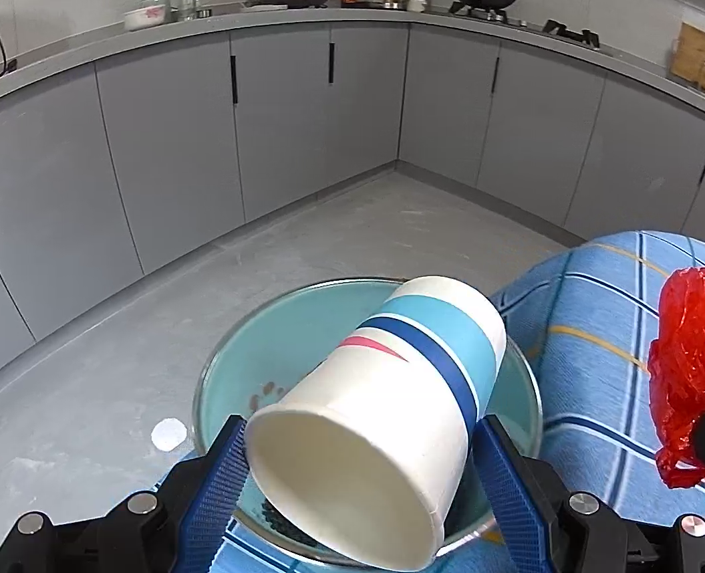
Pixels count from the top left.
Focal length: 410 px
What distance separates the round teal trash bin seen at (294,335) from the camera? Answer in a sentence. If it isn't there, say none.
The depth of the round teal trash bin seen at (294,335) is 0.33 meters.
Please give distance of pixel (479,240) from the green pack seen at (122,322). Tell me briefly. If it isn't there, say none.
none
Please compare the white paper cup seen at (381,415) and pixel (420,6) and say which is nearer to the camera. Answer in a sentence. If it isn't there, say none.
Checking the white paper cup seen at (381,415) against pixel (420,6), the one with less depth is the white paper cup seen at (381,415).
